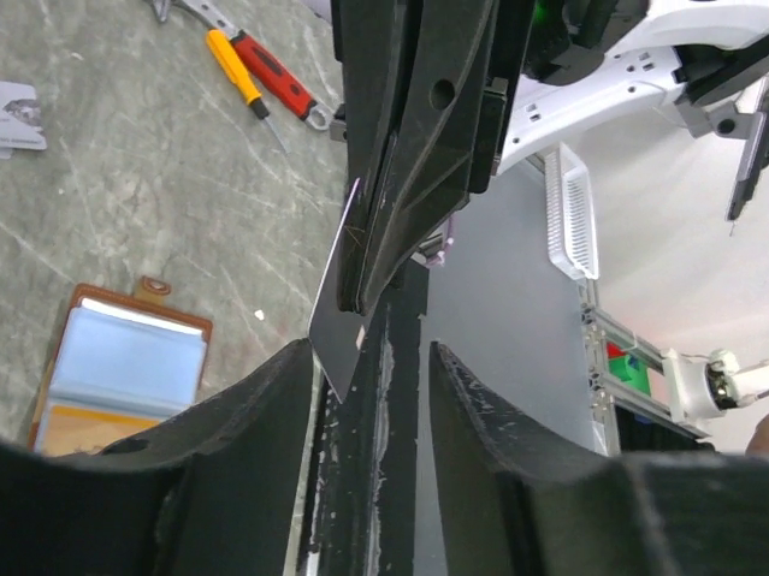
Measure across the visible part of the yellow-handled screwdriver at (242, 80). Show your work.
True size ≈ 14.0 cm
Endpoints: (210, 30), (288, 151)
Apparent size = √((288 - 210)² + (151 - 30)²) = 144 px
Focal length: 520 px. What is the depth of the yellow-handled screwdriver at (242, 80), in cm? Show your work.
Distance from the camera = focal length · true size / apparent size = 520 · 14.0 / 144 = 50.6 cm
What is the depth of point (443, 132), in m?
0.204
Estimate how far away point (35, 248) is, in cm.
36.6
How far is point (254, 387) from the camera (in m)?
0.104
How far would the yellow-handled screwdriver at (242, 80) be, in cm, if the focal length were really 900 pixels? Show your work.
Distance from the camera = focal length · true size / apparent size = 900 · 14.0 / 144 = 87.5 cm
